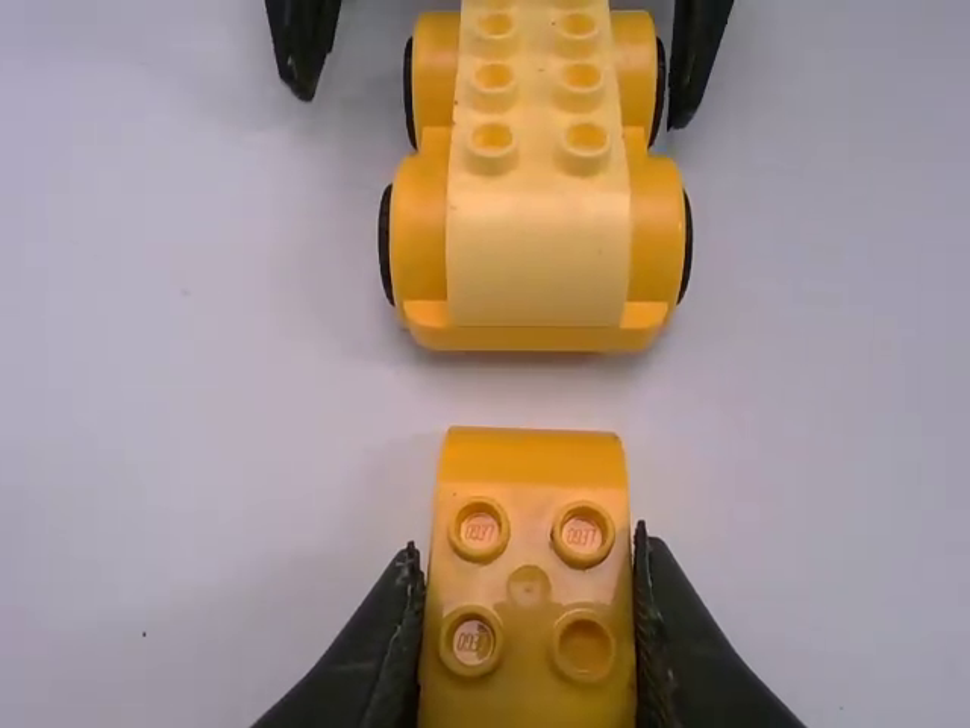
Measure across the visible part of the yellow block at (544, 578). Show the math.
Real size ≈ 2.9 cm
Edges: (429, 578), (631, 578)
Apparent size = 631 - 429 = 202 px
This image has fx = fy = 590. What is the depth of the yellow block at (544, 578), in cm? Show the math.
Distance from the camera = focal length · real size / apparent size = 590 · 2.9 / 202 = 8.5 cm
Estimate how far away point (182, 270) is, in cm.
14.2
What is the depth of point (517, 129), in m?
0.112
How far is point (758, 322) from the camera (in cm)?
13.4
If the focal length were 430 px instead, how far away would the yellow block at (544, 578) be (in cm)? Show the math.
Distance from the camera = focal length · real size / apparent size = 430 · 2.9 / 202 = 6.2 cm
